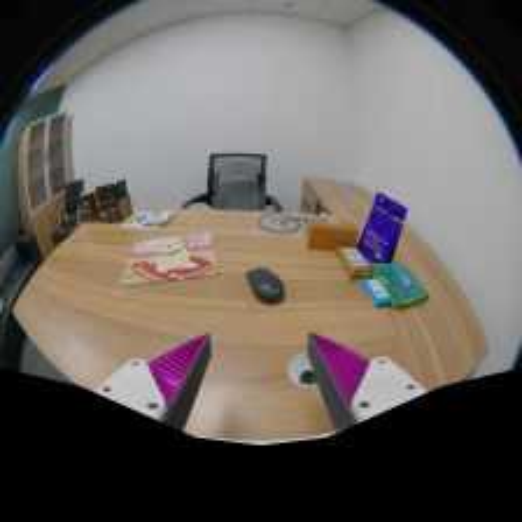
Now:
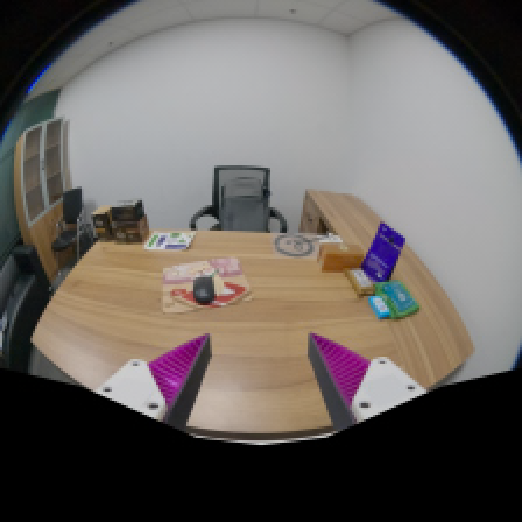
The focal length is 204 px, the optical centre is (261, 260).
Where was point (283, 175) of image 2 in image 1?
[282, 165]
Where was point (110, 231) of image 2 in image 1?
[95, 211]
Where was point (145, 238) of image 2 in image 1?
[126, 218]
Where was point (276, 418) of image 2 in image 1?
[214, 422]
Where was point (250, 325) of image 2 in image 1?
[207, 301]
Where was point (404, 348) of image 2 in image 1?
[408, 344]
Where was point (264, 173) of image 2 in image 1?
[261, 160]
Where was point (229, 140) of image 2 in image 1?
[227, 130]
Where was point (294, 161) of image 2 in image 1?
[294, 150]
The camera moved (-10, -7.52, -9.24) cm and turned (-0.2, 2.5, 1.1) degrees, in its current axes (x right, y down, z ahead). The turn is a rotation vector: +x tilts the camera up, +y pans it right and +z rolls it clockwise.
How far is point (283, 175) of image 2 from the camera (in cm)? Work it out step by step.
Same point in image 1: (282, 165)
Lens distortion: too large to triangulate
Depth by eye ≈ 178.3 cm
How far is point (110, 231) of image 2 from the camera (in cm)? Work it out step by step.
Same point in image 1: (95, 211)
Lens distortion: too large to triangulate
Depth by eye ≈ 71.6 cm
